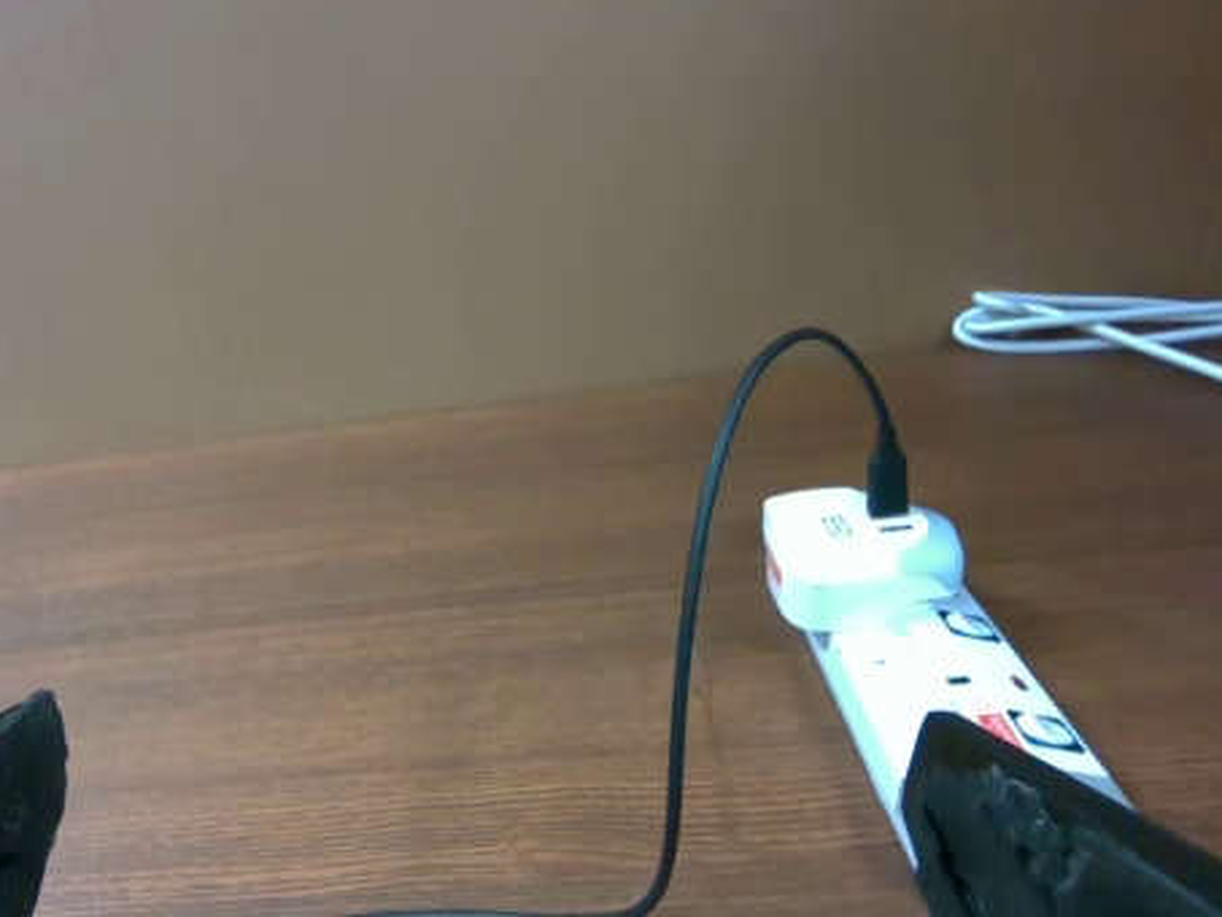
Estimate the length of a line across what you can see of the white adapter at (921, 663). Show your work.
True span: about 6.8 cm
Edges: (840, 706), (995, 625)
Span in pixels = sqrt((995 - 840)^2 + (706 - 625)^2) = 175 px
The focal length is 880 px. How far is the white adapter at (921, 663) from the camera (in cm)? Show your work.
Depth = focal length * true span / span in pixels = 880 * 6.8 / 175 = 34.2 cm
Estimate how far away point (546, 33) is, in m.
0.53
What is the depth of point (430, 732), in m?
0.35
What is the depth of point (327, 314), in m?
0.61
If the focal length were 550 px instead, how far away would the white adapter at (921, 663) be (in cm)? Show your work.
Depth = focal length * true span / span in pixels = 550 * 6.8 / 175 = 21.4 cm
